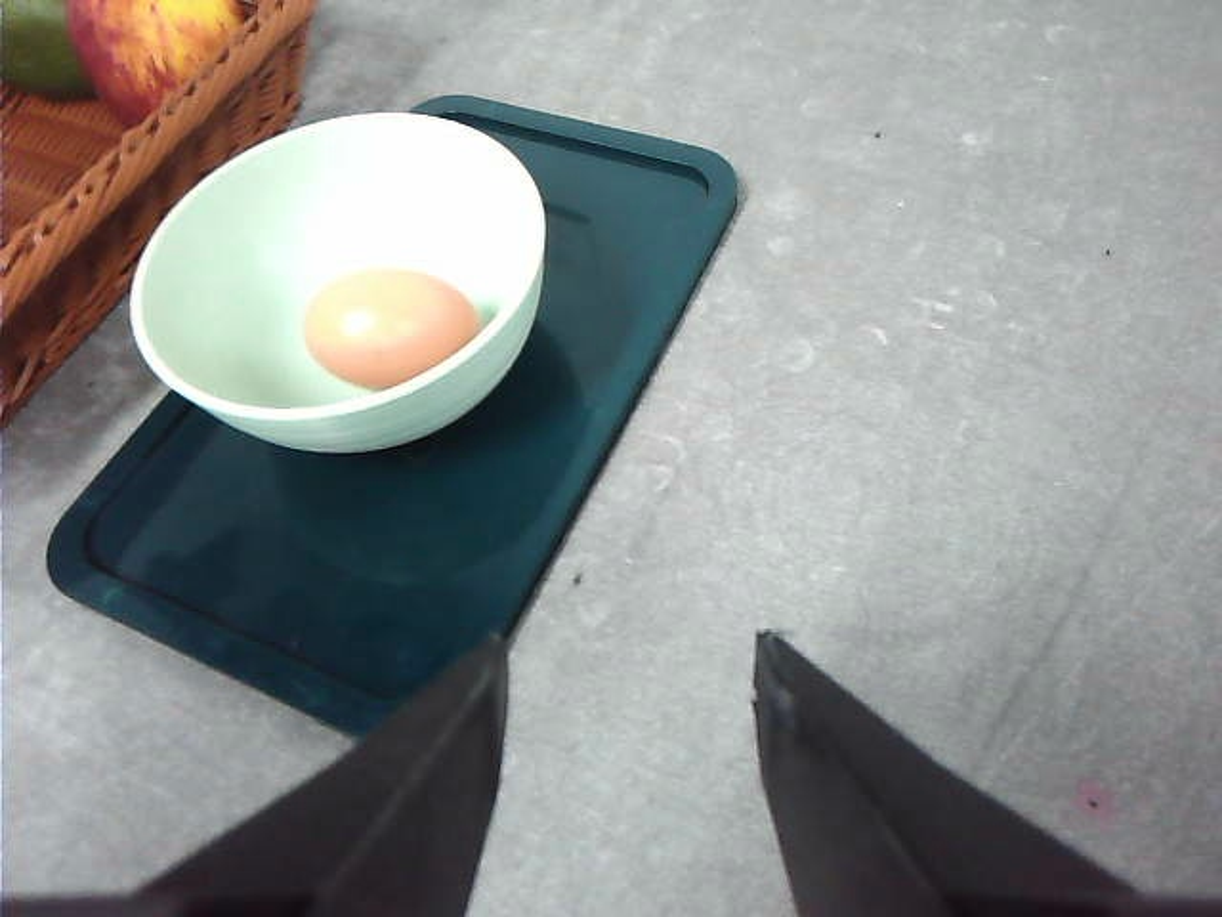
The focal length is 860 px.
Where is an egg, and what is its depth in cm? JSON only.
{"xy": [379, 325], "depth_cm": 29.2}
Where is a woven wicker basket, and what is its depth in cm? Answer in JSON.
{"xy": [90, 186], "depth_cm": 30.5}
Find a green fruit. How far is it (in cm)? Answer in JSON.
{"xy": [41, 62], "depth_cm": 38.8}
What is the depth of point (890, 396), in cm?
30.7
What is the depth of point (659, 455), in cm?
30.3
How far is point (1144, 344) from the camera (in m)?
0.310
